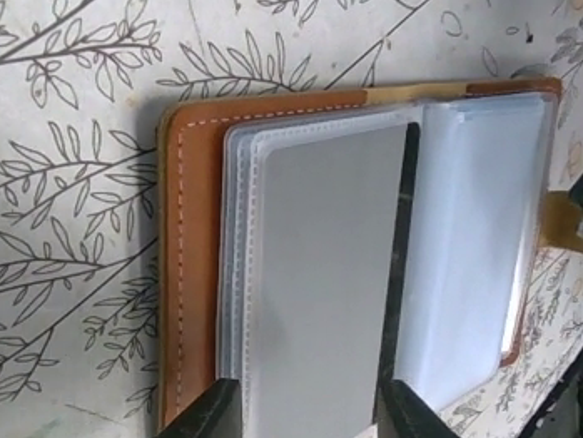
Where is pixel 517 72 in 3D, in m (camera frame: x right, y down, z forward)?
(0.071, -0.045, 0.227)

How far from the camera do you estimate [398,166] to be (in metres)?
0.175

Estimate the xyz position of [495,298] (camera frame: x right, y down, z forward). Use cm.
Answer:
(6.7, 2.6, 23.1)

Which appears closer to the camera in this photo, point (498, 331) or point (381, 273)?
point (381, 273)

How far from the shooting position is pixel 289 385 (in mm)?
166

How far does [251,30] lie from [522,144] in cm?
10.4

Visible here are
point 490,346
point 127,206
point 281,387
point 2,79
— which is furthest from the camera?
point 490,346

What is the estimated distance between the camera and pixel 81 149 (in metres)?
0.129

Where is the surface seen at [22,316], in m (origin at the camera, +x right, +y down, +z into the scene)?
(-0.047, 0.017, 0.128)

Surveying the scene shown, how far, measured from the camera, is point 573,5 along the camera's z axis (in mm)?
243

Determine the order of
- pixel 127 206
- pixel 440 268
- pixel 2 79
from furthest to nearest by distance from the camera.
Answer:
1. pixel 440 268
2. pixel 127 206
3. pixel 2 79

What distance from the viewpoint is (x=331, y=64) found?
0.168 meters

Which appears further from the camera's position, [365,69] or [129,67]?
[365,69]

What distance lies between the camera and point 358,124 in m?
0.160

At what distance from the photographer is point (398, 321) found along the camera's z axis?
0.195 metres

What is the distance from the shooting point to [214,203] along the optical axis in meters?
0.143

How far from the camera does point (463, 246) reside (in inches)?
8.14

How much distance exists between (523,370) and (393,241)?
147mm

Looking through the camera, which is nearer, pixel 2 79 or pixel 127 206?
pixel 2 79

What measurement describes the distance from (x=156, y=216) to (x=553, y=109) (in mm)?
145

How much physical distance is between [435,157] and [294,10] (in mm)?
55

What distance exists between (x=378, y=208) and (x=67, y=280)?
75 millimetres

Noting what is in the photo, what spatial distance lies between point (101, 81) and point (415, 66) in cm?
9.1
